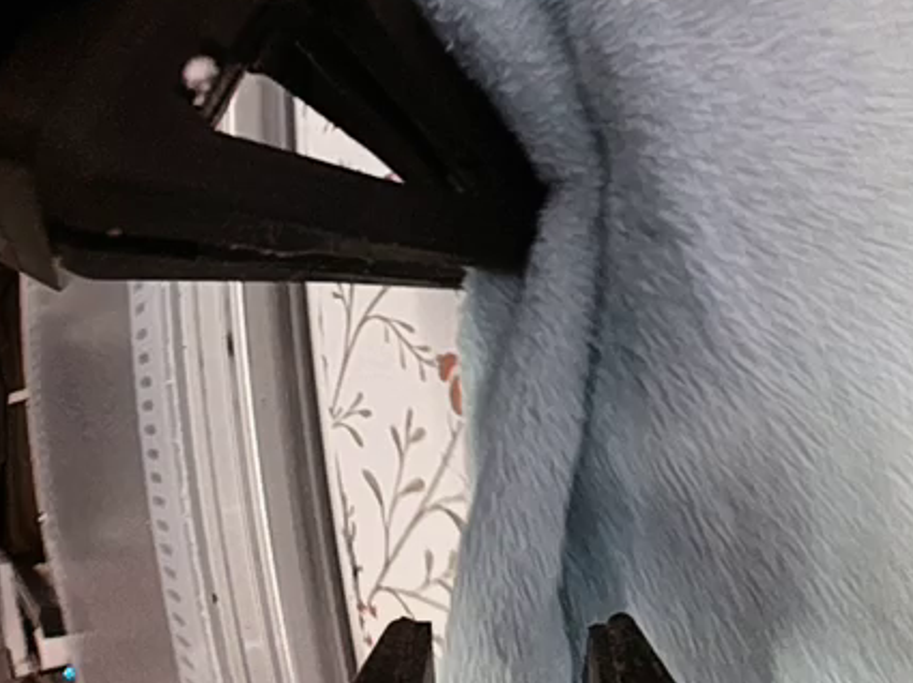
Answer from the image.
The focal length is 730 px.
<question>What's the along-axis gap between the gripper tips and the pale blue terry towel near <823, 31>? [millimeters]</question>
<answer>Around 45 mm forward.</answer>
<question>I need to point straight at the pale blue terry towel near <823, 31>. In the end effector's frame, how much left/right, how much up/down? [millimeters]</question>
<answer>Move 49 mm to the right and 78 mm up.</answer>
